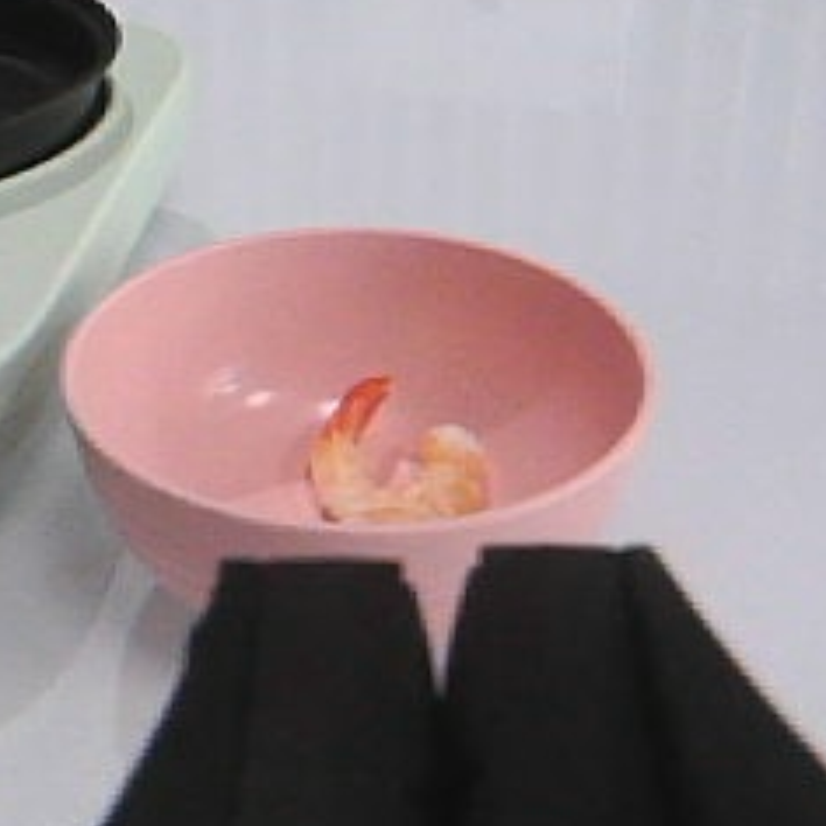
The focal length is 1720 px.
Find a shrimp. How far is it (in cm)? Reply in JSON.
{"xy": [446, 481], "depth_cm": 41.5}
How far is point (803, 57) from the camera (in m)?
0.75
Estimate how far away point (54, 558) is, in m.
0.41
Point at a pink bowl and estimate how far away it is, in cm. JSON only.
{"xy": [204, 376], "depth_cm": 42.3}
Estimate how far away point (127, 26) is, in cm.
58.4
